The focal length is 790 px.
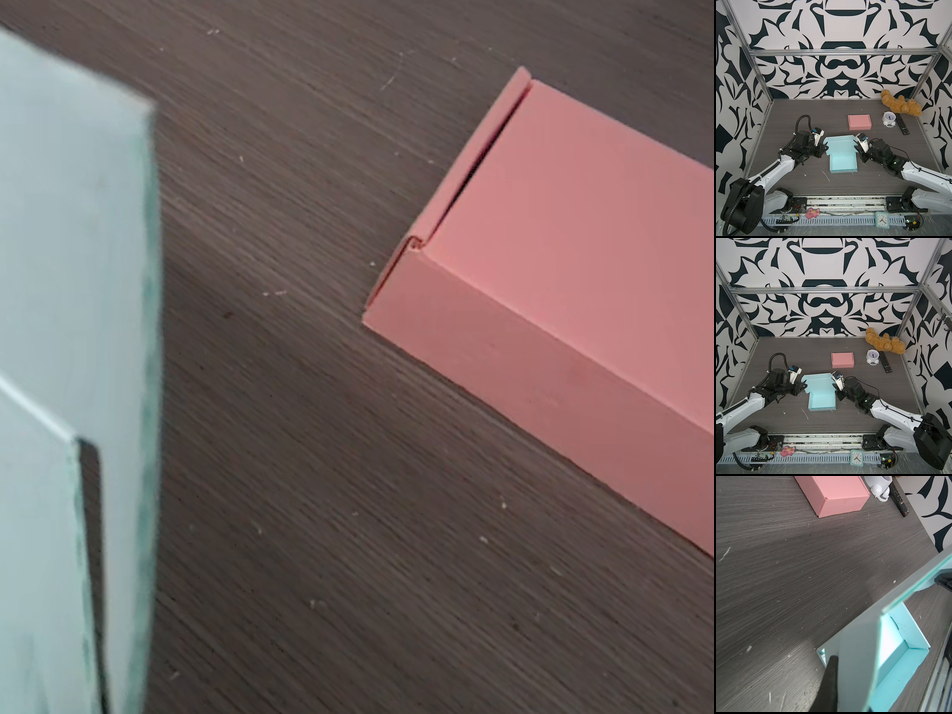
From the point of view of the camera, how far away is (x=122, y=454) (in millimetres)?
71

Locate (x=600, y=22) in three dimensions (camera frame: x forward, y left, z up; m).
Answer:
(0.456, -0.113, 0.158)

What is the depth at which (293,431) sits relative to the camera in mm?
279

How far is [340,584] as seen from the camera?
259 millimetres

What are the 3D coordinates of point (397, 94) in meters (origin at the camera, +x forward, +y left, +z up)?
(0.386, -0.016, 0.112)

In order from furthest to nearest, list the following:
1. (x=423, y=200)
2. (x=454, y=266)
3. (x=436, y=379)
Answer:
(x=423, y=200) > (x=436, y=379) > (x=454, y=266)

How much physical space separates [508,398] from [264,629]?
0.370 feet

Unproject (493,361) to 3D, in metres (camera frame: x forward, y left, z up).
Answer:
(0.293, -0.040, -0.001)

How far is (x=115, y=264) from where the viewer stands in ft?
0.199

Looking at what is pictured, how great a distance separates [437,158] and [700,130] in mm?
127

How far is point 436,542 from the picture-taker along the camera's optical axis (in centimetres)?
27.7

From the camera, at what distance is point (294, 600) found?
0.251 m

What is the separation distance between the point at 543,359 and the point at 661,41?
9.62 inches

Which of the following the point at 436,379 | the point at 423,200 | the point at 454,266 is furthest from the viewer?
the point at 423,200

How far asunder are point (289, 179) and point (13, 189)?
28.1 centimetres

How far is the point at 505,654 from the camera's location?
266 mm

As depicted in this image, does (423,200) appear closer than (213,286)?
No

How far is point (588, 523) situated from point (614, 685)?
4.5 centimetres

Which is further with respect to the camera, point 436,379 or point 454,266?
point 436,379

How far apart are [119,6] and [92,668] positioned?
358 millimetres

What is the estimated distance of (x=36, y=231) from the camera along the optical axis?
62 mm

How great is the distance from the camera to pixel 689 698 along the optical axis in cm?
28.0
